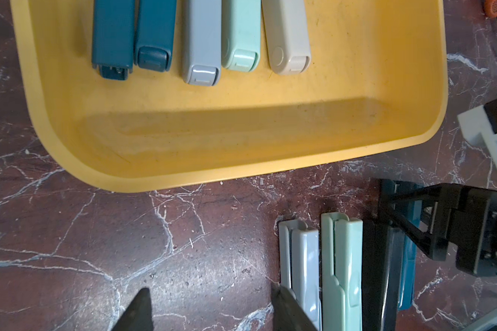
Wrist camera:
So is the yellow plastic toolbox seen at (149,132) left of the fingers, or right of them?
The yellow plastic toolbox seen at (149,132)? left.
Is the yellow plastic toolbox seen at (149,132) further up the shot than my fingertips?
Yes.
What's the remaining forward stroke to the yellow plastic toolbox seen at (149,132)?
About 13.6 cm.
